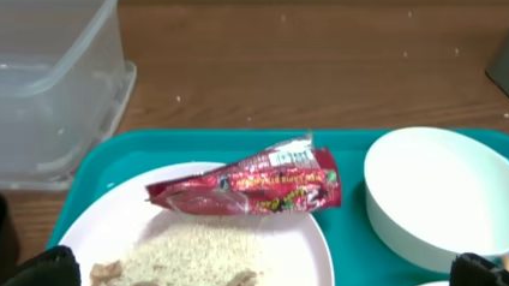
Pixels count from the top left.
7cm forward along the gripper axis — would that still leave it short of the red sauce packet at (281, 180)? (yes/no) yes
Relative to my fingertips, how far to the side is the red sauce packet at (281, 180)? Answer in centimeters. 1.2cm right
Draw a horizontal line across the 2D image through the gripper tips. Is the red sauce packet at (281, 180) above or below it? above
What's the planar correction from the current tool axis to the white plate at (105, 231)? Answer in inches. 4.6in left, 4.8in down
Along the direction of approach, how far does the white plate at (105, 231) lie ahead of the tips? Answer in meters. 0.153m
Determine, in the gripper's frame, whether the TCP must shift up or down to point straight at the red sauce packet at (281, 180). down
